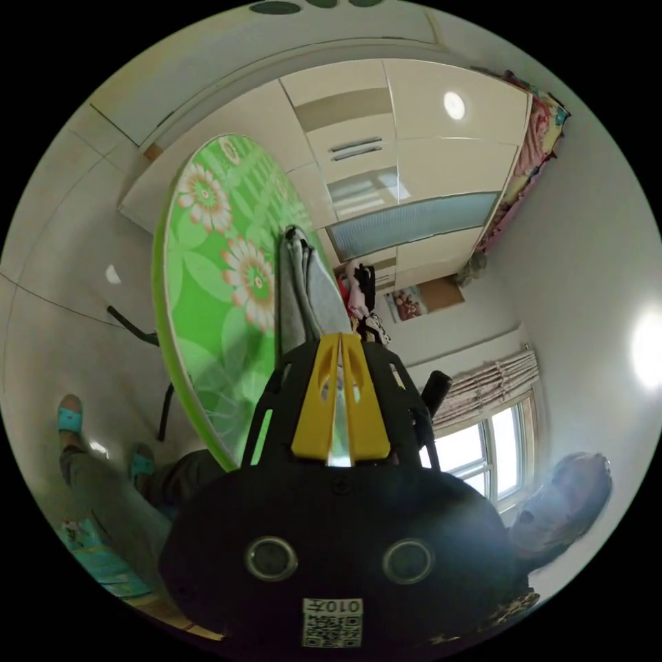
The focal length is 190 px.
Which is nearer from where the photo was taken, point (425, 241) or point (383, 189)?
point (383, 189)

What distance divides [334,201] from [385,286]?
1441mm

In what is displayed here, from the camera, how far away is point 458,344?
2333 mm

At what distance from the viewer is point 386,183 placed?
938 millimetres

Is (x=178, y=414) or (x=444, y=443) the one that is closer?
(x=178, y=414)

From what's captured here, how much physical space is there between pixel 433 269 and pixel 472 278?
61.0cm

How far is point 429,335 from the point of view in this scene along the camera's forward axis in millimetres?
2476

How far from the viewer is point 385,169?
2.736 ft

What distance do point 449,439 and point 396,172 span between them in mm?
3279

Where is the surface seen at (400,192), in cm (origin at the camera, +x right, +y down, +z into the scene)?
(44.0, -94.4, 101.2)

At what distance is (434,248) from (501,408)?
7.588 ft

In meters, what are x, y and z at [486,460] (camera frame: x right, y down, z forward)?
(2.499, 2.016, 2.169)

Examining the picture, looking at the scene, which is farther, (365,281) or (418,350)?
(418,350)

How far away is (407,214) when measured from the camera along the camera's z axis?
1.221 meters

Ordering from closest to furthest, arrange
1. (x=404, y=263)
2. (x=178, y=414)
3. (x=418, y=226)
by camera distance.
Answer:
(x=178, y=414) → (x=418, y=226) → (x=404, y=263)

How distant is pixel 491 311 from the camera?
2282 millimetres

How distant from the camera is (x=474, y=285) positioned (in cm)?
240.7

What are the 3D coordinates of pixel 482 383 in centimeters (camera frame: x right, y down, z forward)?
(187.5, 59.2, 197.7)

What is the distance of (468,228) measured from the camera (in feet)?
4.762

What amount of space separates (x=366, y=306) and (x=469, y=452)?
2.846 meters

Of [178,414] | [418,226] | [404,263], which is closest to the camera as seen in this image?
[178,414]

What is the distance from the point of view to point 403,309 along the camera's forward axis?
263.1cm

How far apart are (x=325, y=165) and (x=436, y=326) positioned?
2372 millimetres
